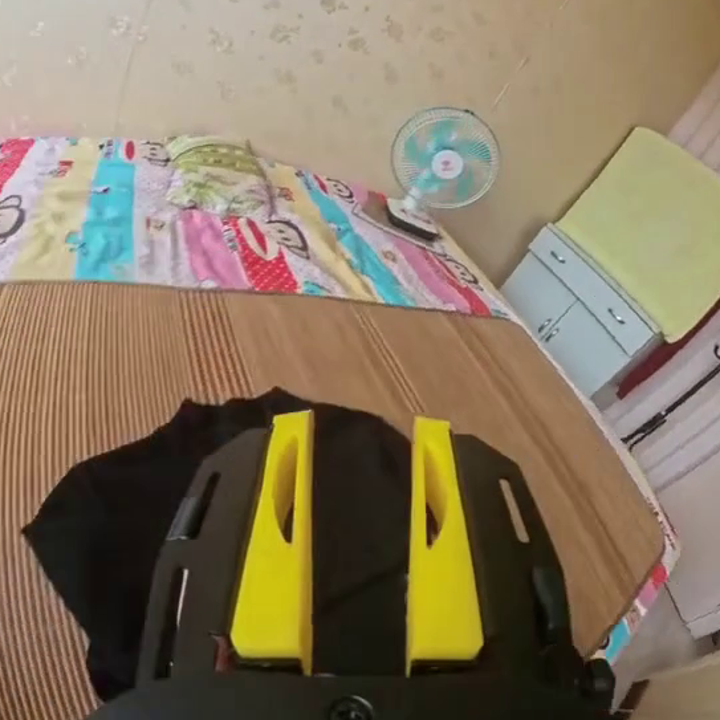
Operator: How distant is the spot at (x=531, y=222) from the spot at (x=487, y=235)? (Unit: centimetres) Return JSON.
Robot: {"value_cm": 35.2}
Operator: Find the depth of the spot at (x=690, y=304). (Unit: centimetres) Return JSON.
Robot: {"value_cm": 159.9}
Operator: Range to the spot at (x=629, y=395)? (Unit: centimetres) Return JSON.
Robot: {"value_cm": 214.3}
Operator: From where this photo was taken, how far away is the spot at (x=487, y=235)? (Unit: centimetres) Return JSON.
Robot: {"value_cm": 209.3}
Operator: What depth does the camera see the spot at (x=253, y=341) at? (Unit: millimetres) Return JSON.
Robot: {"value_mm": 650}
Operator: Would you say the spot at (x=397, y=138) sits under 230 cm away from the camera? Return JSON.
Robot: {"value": true}
